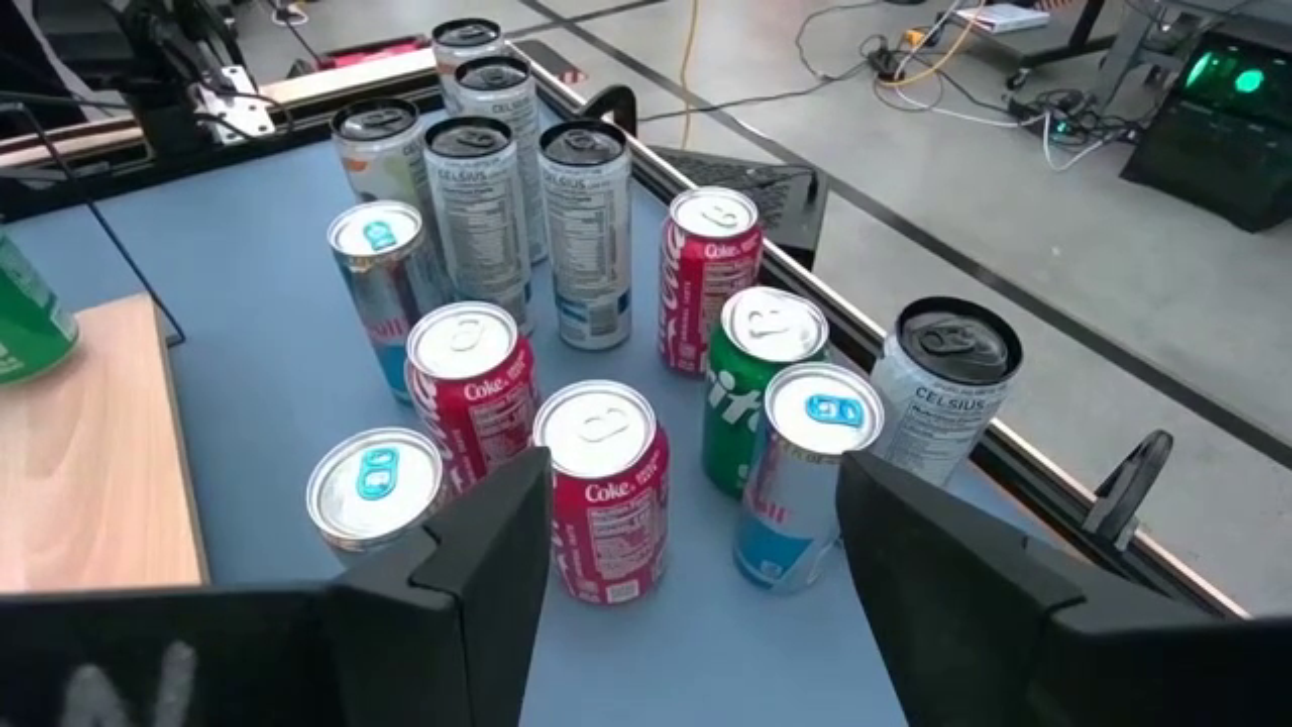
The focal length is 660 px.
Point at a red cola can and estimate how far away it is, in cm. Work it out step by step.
Position in the image: (473, 386)
Edges: (419, 413), (533, 366)
Span in the image = sqrt((533 - 419)^2 + (413 - 366)^2) = 123 px
Physical span ≈ 6.0 cm
Distance = focal length * physical span / span in the image = 660 * 6.0 / 123 = 32.2 cm
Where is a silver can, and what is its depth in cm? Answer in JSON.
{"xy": [822, 410], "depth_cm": 28.4}
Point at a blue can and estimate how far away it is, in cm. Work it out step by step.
Position in the image: (384, 253)
Edges: (360, 315), (438, 283)
Span in the image = sqrt((438 - 360)^2 + (315 - 283)^2) = 84 px
Physical span ≈ 4.9 cm
Distance = focal length * physical span / span in the image = 660 * 4.9 / 84 = 38.5 cm
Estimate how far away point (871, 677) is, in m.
0.335
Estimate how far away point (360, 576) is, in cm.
6.3
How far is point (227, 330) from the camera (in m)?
0.503
